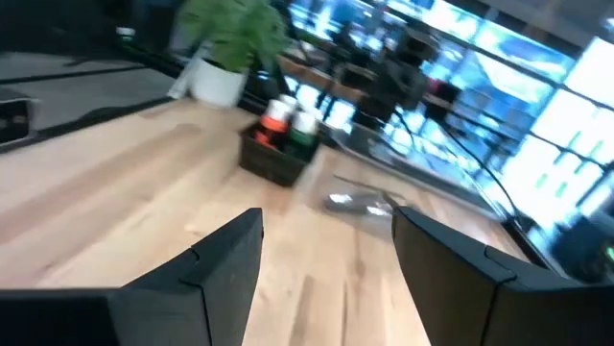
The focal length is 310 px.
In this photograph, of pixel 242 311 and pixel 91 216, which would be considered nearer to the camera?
pixel 242 311

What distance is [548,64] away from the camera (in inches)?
118.94

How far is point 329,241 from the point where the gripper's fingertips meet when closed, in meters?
0.285

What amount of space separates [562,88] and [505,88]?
53.7 centimetres

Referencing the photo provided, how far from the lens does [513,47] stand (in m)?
3.024

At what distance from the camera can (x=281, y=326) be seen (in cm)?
25.5

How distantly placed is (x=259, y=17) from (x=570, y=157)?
4273mm

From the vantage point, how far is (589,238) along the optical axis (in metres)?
2.819

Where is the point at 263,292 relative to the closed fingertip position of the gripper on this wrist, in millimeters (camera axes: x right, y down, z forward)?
(-48, 90, 168)

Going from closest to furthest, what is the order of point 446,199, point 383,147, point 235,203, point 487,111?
point 235,203 → point 446,199 → point 383,147 → point 487,111

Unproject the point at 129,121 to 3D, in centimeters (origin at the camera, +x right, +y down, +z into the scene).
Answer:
(-25.3, -7.0, 44.8)

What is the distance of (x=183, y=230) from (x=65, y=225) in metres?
0.094

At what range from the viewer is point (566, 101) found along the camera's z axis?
3.207 metres

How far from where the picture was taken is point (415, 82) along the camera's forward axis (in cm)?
47.4

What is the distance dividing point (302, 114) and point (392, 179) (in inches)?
12.22

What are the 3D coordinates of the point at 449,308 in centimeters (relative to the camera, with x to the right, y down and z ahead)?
(3.4, 3.3, 7.4)

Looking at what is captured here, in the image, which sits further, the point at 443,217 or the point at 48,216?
the point at 443,217

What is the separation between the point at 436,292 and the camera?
0.079 metres

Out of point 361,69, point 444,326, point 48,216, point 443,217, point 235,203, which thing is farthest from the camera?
point 443,217

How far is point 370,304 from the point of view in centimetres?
31.7

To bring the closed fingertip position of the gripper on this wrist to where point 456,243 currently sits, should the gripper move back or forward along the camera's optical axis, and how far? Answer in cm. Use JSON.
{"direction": "back", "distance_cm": 3.4}

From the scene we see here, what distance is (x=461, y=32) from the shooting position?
303.3 centimetres

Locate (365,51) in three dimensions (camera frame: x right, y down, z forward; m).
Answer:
(0.096, -0.191, 0.502)

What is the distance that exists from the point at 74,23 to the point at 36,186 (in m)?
0.513

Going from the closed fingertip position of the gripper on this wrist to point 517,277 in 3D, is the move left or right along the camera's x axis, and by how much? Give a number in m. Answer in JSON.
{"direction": "right", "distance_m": 0.030}

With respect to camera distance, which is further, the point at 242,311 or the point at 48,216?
the point at 48,216

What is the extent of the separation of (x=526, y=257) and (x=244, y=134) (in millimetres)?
570
